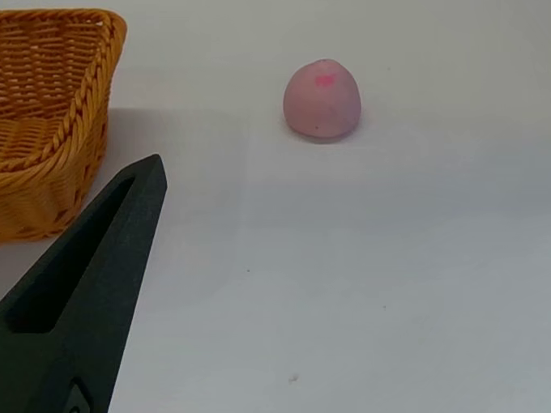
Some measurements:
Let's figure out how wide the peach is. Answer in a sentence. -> Measured across, the peach comes to 5.8 cm.
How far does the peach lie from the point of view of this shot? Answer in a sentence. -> The image puts the peach at a depth of 37.6 cm.
